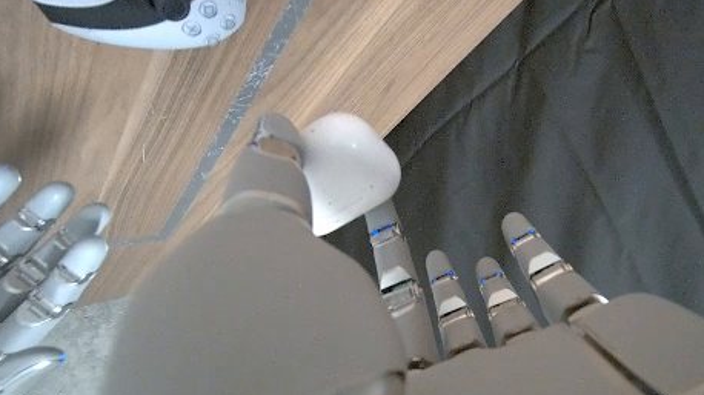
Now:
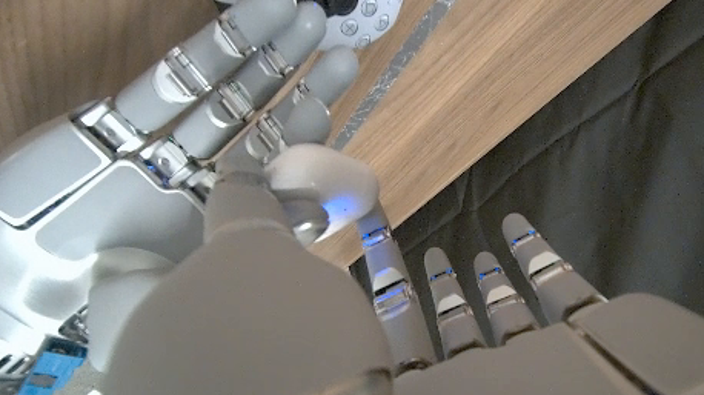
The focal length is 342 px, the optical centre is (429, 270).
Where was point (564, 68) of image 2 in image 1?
[450, 47]
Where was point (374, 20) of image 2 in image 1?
[218, 20]
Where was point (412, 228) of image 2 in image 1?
hidden
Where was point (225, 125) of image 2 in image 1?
moved
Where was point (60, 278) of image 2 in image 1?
out of view
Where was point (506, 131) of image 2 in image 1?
[407, 107]
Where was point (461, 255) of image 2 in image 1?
hidden
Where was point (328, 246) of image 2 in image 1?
hidden
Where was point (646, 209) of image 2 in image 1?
[530, 178]
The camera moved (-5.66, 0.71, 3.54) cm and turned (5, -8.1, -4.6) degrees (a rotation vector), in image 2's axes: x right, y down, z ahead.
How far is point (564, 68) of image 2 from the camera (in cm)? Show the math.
In image 1: (450, 47)
Lens distortion: small, but non-square pixels can throw off triangulation
Estimated depth ≈ 42.5 cm
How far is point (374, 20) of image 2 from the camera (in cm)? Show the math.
In image 1: (218, 20)
Lens distortion: small, but non-square pixels can throw off triangulation
Estimated depth ≈ 21.4 cm
